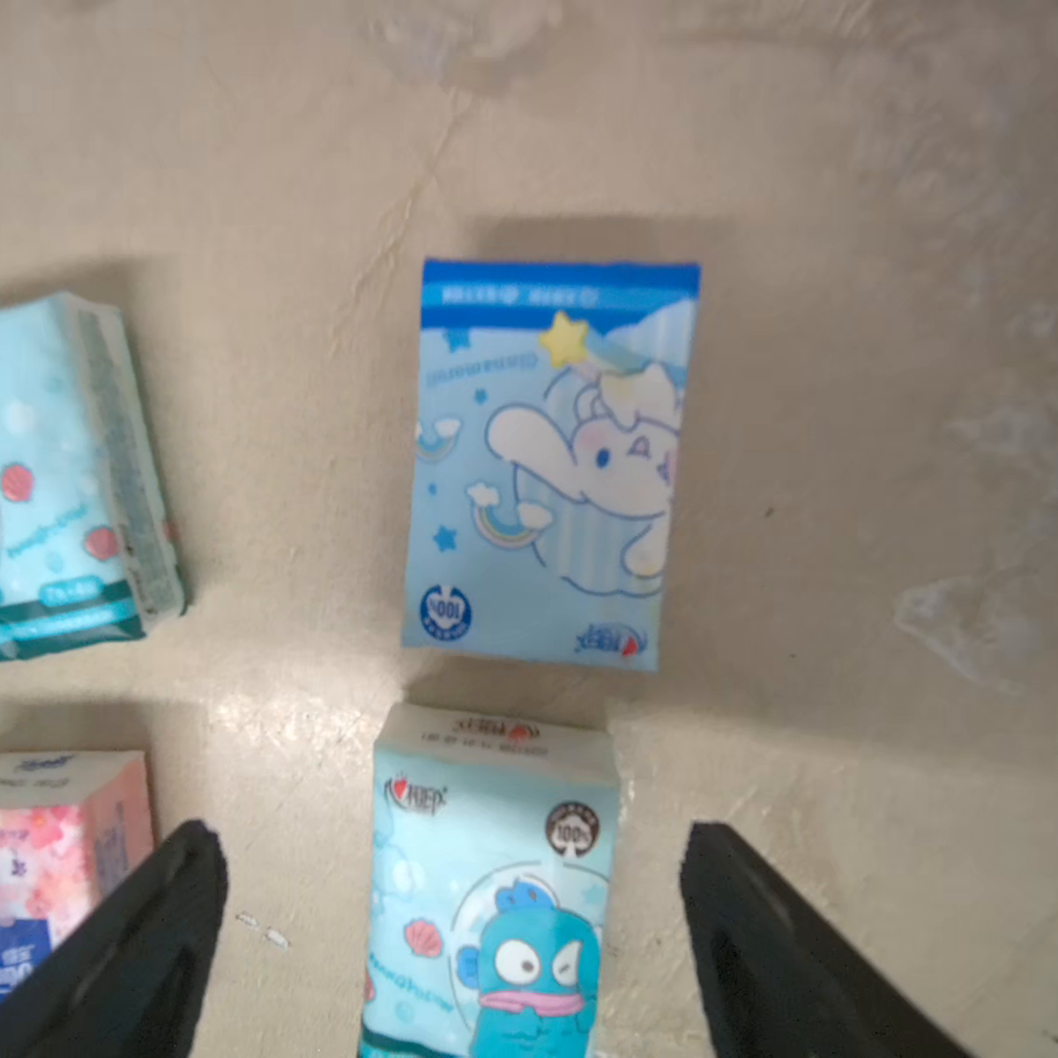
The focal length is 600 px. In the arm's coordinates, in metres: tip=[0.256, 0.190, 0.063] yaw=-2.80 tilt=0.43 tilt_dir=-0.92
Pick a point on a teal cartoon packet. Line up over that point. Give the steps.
Teal cartoon packet: pixel (491, 880)
Going straight down, the gripper lands at: (475, 775)
Offset right in the image: about 0.003 m
Offset up in the image: about -0.020 m
Image right, in the arm's axes = (cos(yaw), sin(yaw)) = (cos(-2.80), sin(-2.80)) = (-0.942, -0.335)
Image up, in the arm's axes = (-sin(yaw), cos(yaw)) = (0.335, -0.942)
Move = offset right * image right + offset up * image up = 0.003 * (-0.942, -0.335) + (-0.020) * (0.335, -0.942) = (-0.010, 0.018) m
Target = tip + move = (0.256, 0.190) + (-0.010, 0.018) = (0.246, 0.208) m
Distance to move = sqrt((-0.010)^2 + 0.018^2) = 0.021 m
Lined up before moving (within 0.02 m)? 0.021 >= 0.02, so no
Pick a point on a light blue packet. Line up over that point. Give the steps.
Light blue packet: pixel (547, 458)
Going straight down, the gripper lands at: (475, 775)
Offset right in the image: about 0.014 m
Offset up in the image: about 0.062 m
Image right, in the arm's axes = (cos(yaw), sin(yaw)) = (cos(-2.80), sin(-2.80)) = (-0.942, -0.335)
Image up, in the arm's axes = (-sin(yaw), cos(yaw)) = (0.335, -0.942)
Move = offset right * image right + offset up * image up = 0.014 * (-0.942, -0.335) + 0.062 * (0.335, -0.942) = (0.008, -0.063) m
Target = tip + move = (0.256, 0.190) + (0.008, -0.063) = (0.264, 0.127) m
Distance to move = sqrt(0.008^2 + (-0.063)^2) = 0.064 m
Lined up before moving (within 0.02 m)? 0.064 >= 0.02, so no
